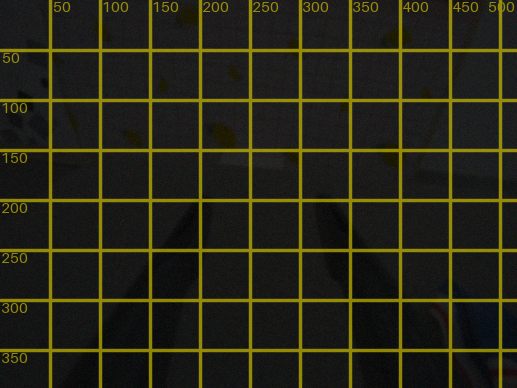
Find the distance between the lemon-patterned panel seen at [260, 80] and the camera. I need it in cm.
Roughly 81.1 cm.
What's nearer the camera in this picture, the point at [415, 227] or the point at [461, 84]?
The point at [415, 227].
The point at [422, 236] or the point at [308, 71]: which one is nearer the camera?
The point at [422, 236].
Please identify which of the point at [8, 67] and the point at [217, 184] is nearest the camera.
The point at [217, 184].
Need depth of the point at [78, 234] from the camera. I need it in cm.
Roughly 27.6 cm.
